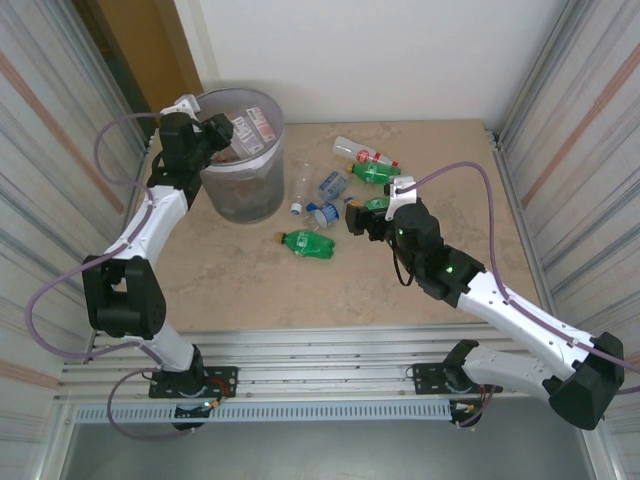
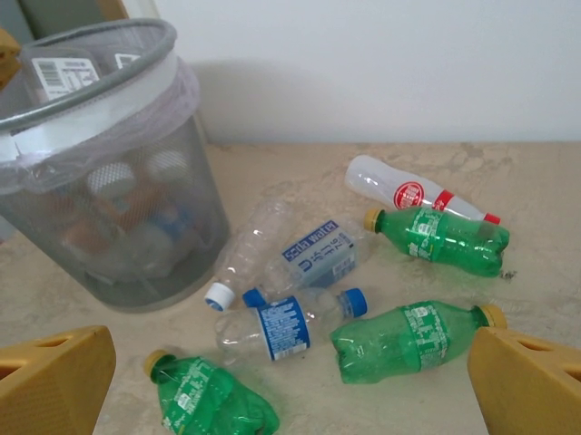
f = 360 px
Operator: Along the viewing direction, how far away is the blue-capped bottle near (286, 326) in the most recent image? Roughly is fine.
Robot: 0.34 meters
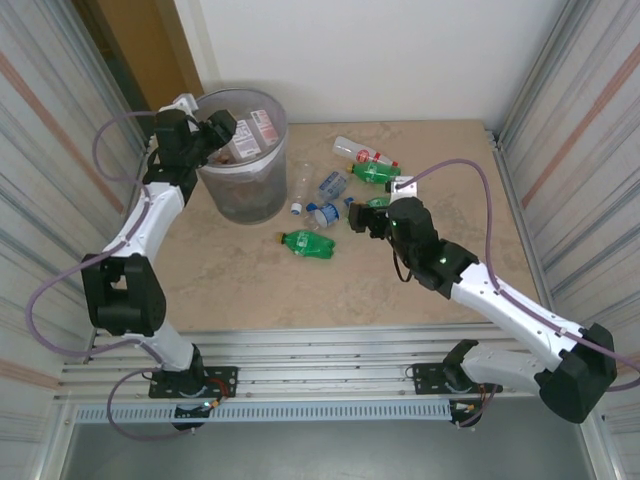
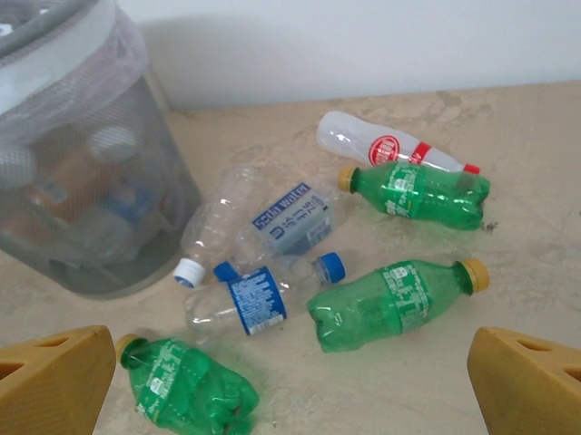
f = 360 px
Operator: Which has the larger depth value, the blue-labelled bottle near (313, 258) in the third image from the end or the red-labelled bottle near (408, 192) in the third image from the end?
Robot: the red-labelled bottle
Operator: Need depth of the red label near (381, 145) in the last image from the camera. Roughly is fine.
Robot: 0.44 meters
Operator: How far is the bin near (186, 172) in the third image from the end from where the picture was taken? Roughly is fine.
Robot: 0.38 meters
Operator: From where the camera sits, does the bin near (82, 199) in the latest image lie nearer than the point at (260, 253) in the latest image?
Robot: yes
